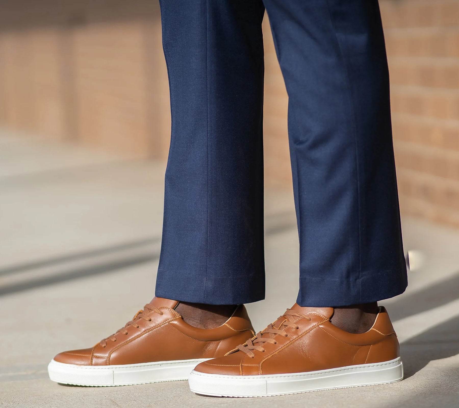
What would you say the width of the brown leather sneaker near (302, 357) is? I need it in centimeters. 11.8 centimeters.
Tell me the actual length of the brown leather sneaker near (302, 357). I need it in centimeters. 29.0 centimeters.
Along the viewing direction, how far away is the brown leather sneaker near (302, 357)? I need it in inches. 54.0 inches.
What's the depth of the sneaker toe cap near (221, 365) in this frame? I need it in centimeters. 137.7 centimeters.
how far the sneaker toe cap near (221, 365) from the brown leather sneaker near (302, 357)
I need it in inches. 4.4 inches.
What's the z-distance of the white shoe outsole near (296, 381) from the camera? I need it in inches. 54.2 inches.
